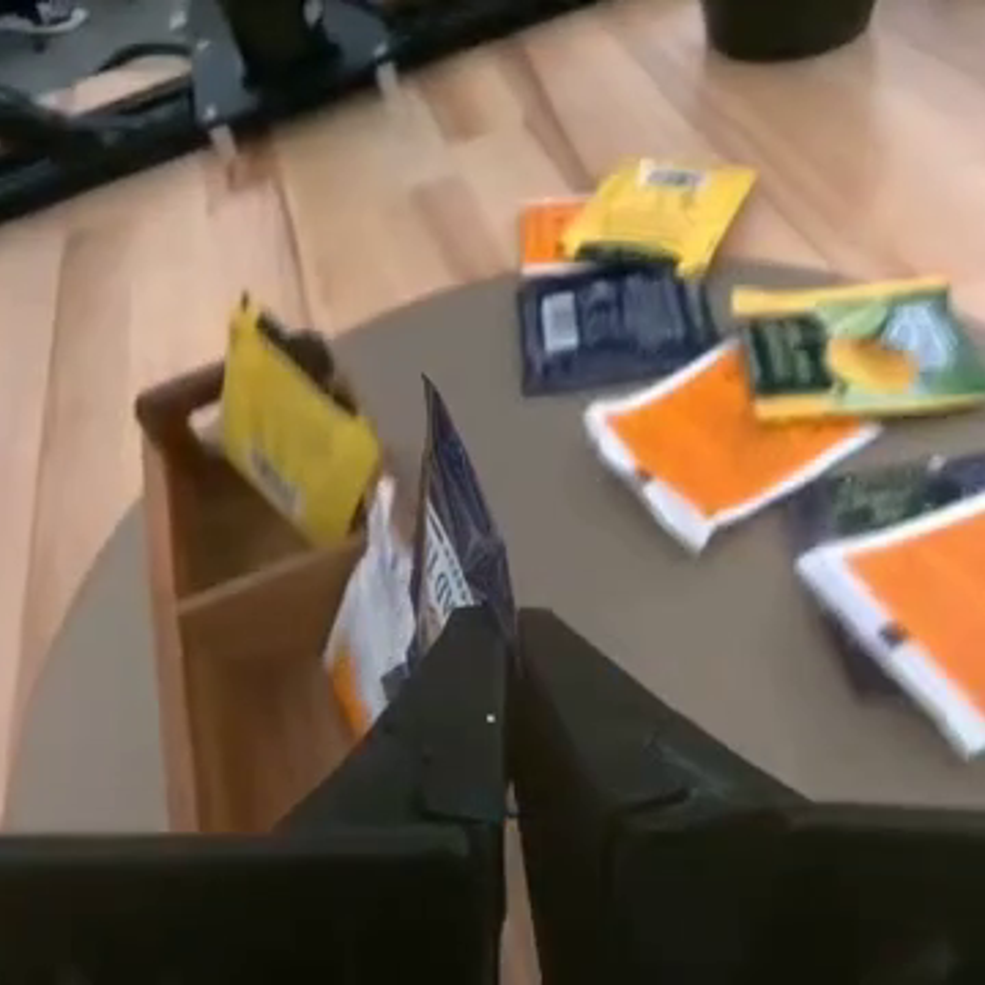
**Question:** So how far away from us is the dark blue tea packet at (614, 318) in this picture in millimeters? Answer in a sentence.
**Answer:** The dark blue tea packet at (614, 318) has a depth from the camera of 352 millimeters.

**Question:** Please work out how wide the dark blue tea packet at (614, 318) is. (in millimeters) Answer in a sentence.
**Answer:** The width of the dark blue tea packet at (614, 318) is 73 millimeters.

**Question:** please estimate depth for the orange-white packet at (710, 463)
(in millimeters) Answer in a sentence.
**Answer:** The camera depth at the orange-white packet at (710, 463) is 296 millimeters.

